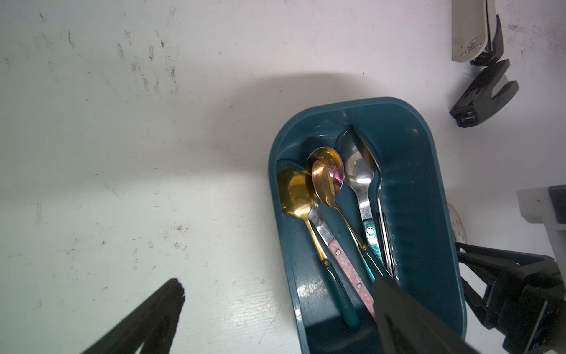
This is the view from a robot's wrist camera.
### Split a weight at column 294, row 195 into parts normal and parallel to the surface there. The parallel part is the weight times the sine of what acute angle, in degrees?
8°

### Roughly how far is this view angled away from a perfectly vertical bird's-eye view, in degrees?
16°

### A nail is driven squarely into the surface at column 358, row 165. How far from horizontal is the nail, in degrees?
69°

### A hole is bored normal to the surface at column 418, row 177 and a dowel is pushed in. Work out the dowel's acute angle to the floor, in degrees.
8°

